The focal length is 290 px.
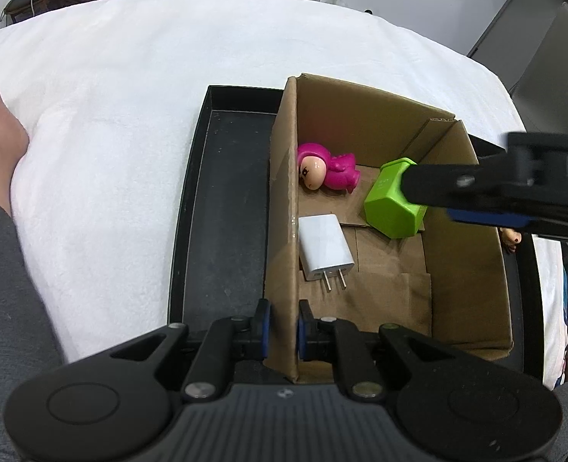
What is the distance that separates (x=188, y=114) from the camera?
0.940ft

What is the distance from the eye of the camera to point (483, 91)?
42.8 cm

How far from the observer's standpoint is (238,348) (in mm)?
92

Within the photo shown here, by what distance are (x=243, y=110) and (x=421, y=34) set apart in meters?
1.54

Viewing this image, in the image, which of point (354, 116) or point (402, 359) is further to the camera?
point (354, 116)

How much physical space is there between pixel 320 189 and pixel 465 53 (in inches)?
68.33

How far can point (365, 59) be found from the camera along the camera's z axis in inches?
15.11

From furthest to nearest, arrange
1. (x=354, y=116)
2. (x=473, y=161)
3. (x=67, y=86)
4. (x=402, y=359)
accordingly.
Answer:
(x=67, y=86) > (x=354, y=116) > (x=473, y=161) > (x=402, y=359)

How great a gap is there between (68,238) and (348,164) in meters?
0.27

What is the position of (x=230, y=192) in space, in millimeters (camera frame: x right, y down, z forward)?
(-48, -35, 255)

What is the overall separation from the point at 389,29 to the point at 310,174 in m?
0.46

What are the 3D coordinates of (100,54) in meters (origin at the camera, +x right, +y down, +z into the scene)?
(-0.287, -0.279, 0.316)

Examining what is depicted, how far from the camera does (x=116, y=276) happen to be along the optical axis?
21.4cm

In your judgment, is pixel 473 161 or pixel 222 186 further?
pixel 222 186

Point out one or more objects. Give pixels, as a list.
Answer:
- cardboard box (467, 228)

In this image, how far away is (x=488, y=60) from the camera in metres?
1.04

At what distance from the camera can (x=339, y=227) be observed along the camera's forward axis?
227 mm

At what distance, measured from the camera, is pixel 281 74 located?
13.23 inches
